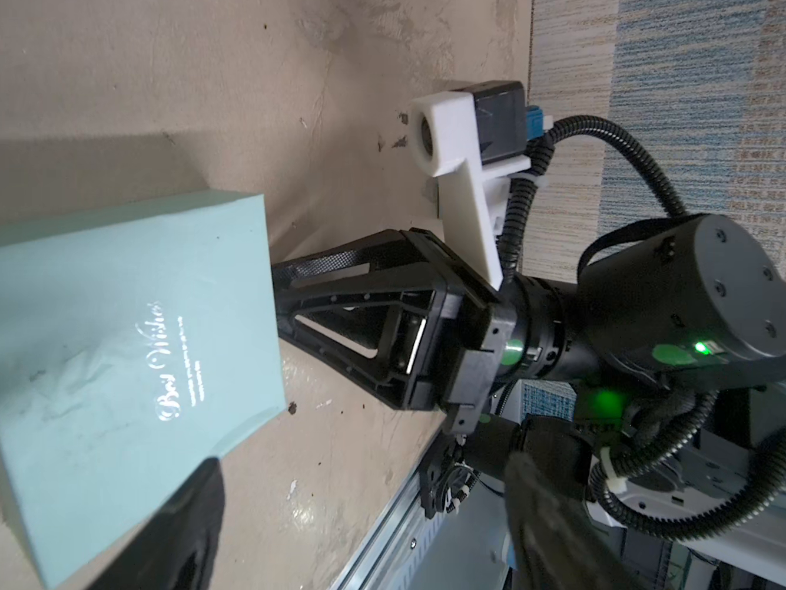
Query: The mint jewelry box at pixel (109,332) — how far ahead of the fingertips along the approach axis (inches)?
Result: 1.0 in
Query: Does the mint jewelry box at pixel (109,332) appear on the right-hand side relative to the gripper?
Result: nope
